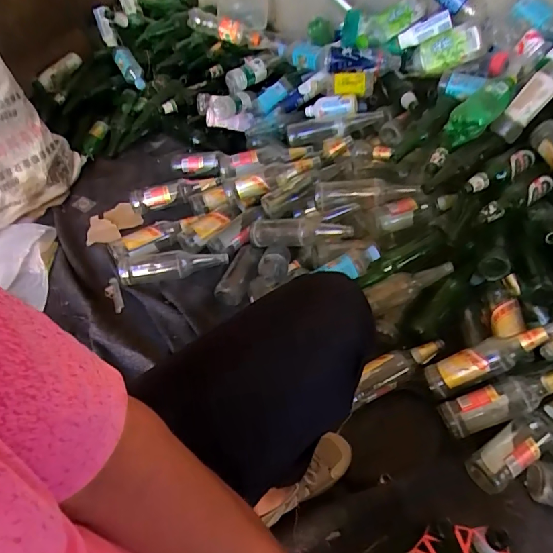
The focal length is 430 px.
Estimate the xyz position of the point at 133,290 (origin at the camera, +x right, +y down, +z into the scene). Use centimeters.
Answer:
(-34.1, 3.4, 102.7)

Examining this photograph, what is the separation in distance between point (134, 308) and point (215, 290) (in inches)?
7.69

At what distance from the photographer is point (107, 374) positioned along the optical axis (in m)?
0.325

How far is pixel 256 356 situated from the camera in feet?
1.393

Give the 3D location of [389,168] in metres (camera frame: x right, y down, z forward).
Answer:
(0.292, -0.280, 1.115)

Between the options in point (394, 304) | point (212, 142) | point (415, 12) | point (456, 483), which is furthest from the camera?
point (212, 142)

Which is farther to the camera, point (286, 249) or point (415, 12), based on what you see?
point (415, 12)

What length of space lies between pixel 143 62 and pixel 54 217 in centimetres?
70.1

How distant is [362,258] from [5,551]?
0.874 metres

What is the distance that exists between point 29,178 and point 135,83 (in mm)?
579

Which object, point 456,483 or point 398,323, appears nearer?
point 456,483

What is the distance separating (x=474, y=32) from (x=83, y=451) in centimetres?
128.8

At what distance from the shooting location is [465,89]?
1098 millimetres

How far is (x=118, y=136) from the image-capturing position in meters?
1.476

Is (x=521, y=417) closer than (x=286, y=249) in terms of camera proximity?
Yes

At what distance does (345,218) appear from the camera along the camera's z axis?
1087 millimetres

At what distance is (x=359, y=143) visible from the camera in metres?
1.148

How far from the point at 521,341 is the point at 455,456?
24.5cm

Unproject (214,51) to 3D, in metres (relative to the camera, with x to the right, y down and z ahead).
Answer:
(-0.204, -0.740, 1.417)

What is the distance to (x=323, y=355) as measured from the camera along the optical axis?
433 millimetres

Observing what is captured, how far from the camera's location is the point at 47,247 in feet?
3.807

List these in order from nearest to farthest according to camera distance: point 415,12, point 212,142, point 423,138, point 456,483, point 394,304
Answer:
point 456,483, point 394,304, point 423,138, point 415,12, point 212,142

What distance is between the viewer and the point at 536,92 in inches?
37.75
